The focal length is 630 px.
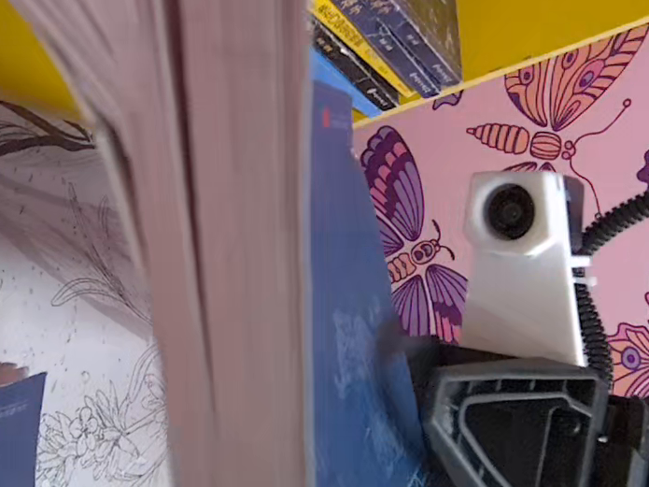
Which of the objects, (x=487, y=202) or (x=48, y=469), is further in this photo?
(x=48, y=469)

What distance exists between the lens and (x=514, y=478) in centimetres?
22.5

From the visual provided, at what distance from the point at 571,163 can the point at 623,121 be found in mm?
64

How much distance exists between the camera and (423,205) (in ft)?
2.737

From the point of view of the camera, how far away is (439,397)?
7.28 inches

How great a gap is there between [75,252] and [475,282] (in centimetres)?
21.9

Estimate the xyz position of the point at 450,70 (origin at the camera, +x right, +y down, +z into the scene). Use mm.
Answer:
(80, -108, 434)

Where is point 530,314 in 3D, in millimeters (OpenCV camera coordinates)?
(80, 27, 268)

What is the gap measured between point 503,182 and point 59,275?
9.11 inches

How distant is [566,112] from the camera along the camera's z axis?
77.8 centimetres

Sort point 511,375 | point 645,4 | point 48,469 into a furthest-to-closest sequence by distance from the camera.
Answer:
1. point 645,4
2. point 48,469
3. point 511,375

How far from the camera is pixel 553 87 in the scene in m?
0.786

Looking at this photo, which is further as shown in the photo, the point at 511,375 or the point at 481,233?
the point at 481,233

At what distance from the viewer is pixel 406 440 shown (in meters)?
0.202

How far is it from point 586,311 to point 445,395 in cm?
11.5

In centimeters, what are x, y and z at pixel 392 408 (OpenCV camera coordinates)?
(1.9, 4.6, 19.3)

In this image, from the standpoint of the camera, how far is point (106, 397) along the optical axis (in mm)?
345

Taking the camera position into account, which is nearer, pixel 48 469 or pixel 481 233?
pixel 481 233

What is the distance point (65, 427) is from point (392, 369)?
0.656ft

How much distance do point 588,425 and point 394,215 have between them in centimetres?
62.4

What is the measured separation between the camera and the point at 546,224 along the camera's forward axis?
261mm

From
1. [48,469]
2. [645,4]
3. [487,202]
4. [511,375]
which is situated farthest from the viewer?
[645,4]

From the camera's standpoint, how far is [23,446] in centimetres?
23.8
